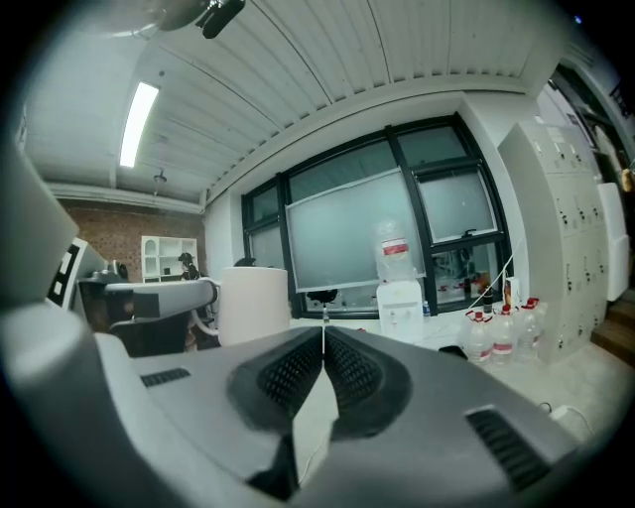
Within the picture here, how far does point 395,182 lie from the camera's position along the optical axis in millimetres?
1492

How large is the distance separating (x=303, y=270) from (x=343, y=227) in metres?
0.79

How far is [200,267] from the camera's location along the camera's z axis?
8.542 ft

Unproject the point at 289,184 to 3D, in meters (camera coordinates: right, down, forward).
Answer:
(-0.518, -1.113, 2.243)

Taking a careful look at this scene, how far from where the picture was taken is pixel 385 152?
1.60m

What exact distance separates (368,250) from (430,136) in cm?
165.7

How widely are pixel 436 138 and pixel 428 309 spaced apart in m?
1.97

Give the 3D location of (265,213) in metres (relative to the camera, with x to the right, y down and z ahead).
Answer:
(-0.968, -0.688, 2.449)

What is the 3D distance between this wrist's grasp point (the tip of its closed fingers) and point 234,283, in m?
0.09

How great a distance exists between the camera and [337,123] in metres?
1.43

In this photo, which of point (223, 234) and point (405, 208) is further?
point (223, 234)

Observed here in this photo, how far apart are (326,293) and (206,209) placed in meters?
3.13

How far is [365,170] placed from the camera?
5.656ft

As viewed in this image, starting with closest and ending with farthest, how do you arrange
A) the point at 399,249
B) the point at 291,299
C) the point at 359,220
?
the point at 399,249 → the point at 359,220 → the point at 291,299

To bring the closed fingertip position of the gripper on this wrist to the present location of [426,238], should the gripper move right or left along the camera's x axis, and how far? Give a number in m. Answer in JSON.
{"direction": "right", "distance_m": 1.030}

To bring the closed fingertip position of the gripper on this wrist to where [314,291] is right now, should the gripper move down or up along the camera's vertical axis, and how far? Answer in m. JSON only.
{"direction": "down", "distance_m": 0.443}

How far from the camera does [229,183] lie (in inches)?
87.75

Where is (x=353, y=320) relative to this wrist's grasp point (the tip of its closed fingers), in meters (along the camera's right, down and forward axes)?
(0.371, 0.712, 1.501)

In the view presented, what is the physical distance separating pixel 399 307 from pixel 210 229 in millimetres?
3387

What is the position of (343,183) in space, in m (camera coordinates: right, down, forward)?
(0.289, -0.927, 1.850)

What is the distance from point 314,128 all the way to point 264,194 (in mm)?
1429

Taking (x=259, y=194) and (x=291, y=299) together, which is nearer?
(x=291, y=299)

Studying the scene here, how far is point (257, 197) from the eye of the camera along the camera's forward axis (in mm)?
2570

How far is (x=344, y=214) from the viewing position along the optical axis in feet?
5.78

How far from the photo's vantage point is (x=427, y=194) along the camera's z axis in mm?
1344

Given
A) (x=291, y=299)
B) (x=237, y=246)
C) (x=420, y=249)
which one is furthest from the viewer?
(x=237, y=246)

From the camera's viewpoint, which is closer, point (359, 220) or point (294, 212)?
point (359, 220)
